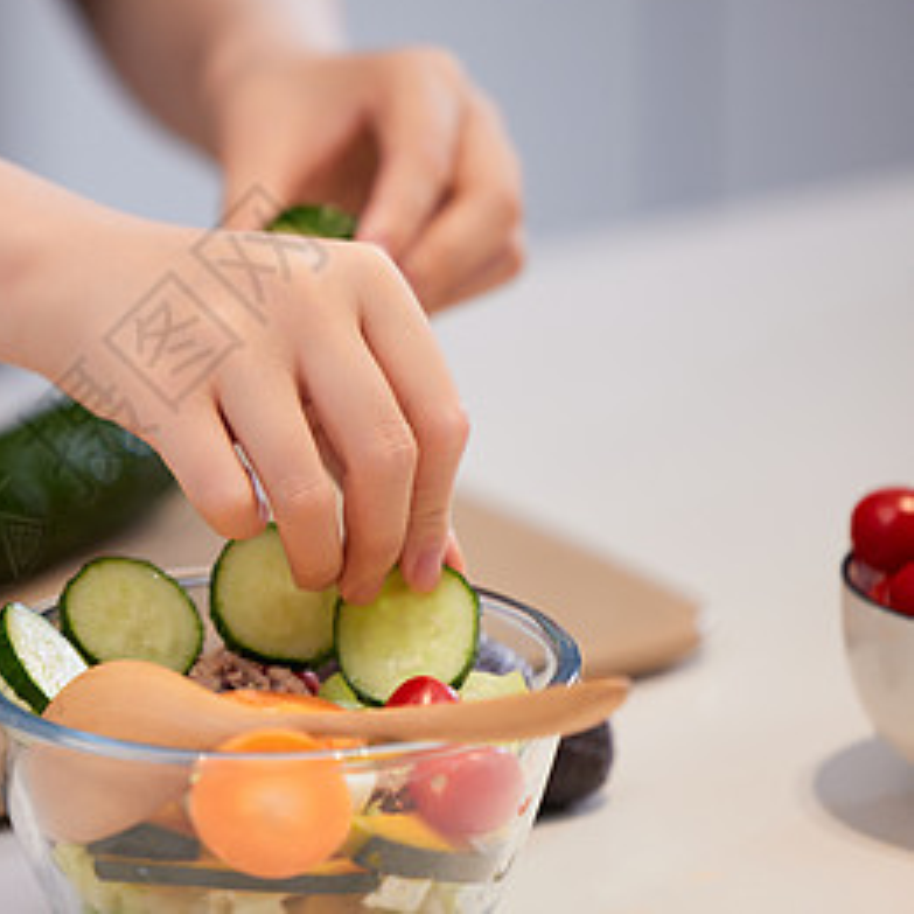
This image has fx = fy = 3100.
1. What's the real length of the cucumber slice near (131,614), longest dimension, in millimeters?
It's 43mm long.
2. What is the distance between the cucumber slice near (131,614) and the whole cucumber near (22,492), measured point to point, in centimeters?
They're about 7.0cm apart.
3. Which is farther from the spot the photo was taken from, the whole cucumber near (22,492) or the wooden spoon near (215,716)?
The whole cucumber is further away.
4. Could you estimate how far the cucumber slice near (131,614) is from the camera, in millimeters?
910mm.
